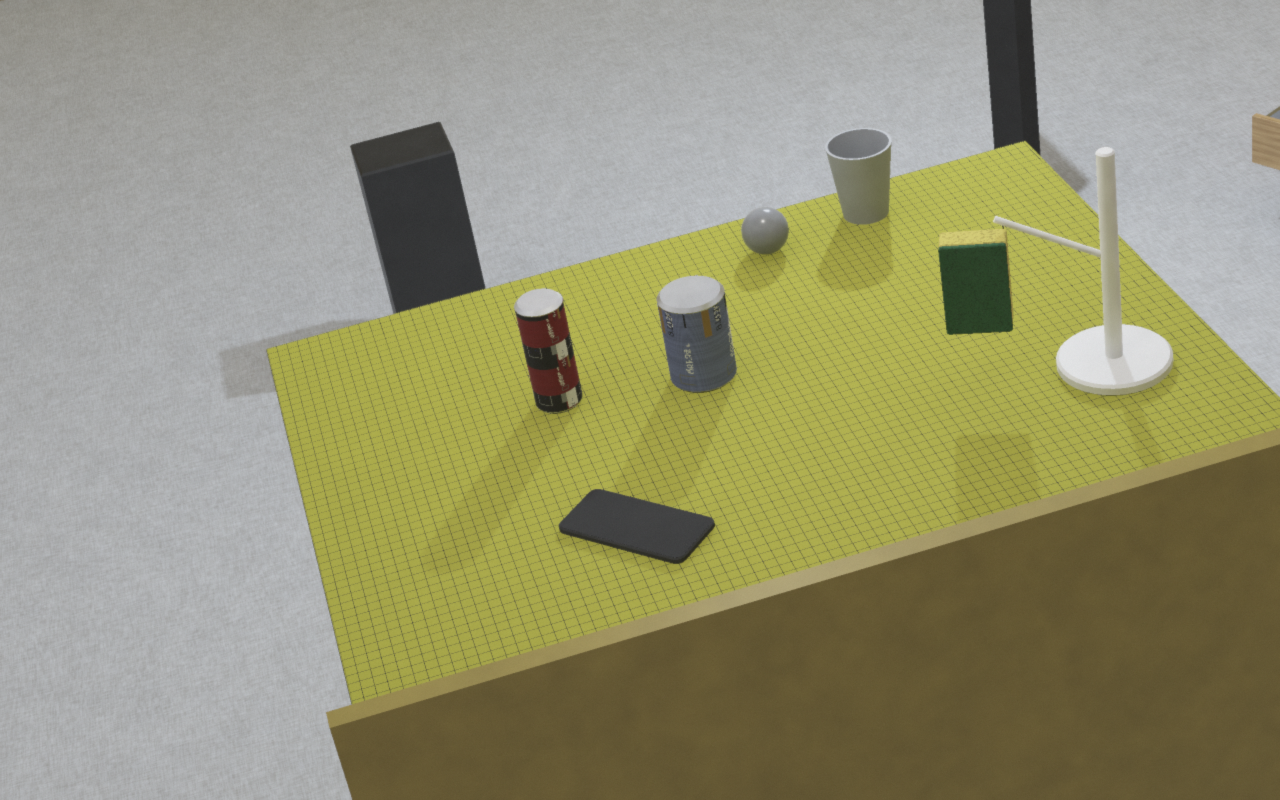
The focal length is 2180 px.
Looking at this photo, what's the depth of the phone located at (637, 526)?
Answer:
Roughly 2.19 m
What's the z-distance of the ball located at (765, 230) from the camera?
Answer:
Roughly 2.57 m
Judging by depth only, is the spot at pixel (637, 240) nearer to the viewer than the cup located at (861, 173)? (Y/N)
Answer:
N
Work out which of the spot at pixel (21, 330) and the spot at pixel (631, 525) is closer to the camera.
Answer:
The spot at pixel (631, 525)
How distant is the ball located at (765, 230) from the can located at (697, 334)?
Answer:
Roughly 0.28 m
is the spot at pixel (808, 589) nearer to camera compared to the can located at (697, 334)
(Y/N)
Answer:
Y
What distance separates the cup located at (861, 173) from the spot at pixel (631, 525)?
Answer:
Roughly 0.62 m
